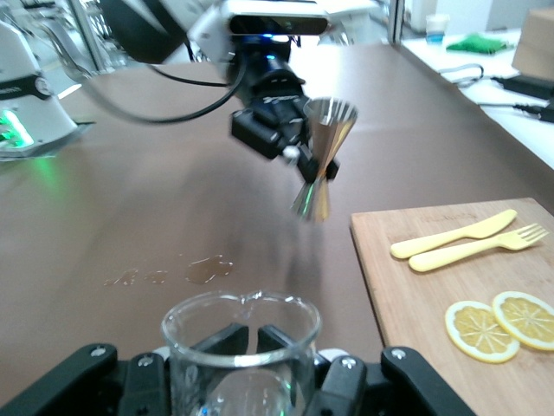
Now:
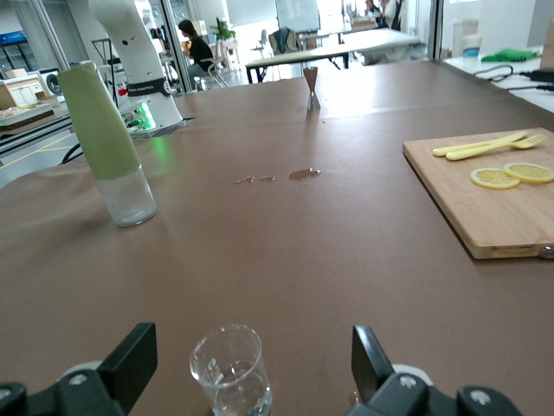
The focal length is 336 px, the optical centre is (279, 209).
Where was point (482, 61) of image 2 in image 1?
[447, 49]
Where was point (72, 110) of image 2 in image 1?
out of view
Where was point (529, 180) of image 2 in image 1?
[531, 345]
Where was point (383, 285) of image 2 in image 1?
out of view
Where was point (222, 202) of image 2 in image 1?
[76, 335]
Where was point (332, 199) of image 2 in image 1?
hidden
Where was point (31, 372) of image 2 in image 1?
out of view
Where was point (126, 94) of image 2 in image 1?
out of view
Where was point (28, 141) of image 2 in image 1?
out of view
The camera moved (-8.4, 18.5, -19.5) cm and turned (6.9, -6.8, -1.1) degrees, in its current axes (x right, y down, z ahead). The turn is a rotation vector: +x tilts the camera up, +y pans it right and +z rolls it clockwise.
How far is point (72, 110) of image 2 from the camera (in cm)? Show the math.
Same point in image 1: out of view, so can't triangulate
Depth by eye ≈ 44.7 cm
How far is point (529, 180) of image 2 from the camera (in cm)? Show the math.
Same point in image 1: (531, 345)
Lens distortion: small
With the camera's turn undone = (531, 345) rotated by (-6.9, 6.8, 1.1) degrees = (616, 420)
Disparity in y = 420 - 180 = 240 px
Pixels from centre = 420 - 209 = 211 px
Depth = (focal length * move down - pixels from centre * move ahead) / disparity = (336 * 18.5 - 211 * (-19.5)) / 240 = (6216 - (-4114.5)) / 240 = 10330.5 / 240 = 43.0 cm
